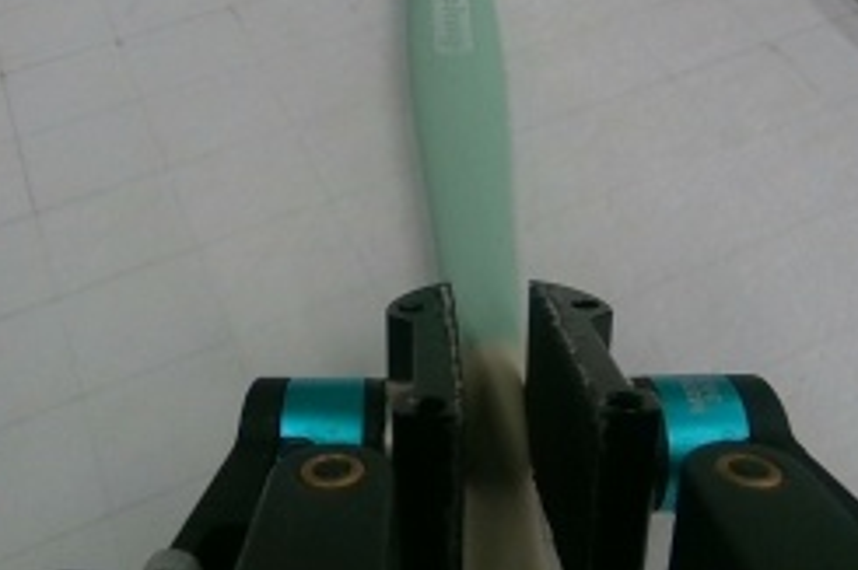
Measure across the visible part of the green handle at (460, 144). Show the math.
Physical size ≈ 1.6 cm
Edge pixels: (417, 148), (508, 140)
Size in pixels = √((508 - 417)² + (148 - 140)²) = 91 px
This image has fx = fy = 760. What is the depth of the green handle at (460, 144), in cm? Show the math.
Distance from the camera = focal length × physical size / size in pixels = 760 × 1.6 / 91 = 13.4 cm
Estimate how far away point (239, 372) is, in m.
0.116
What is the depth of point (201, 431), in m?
0.111
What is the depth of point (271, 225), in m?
0.130
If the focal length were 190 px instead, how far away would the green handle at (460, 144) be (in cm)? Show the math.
Distance from the camera = focal length × physical size / size in pixels = 190 × 1.6 / 91 = 3.3 cm
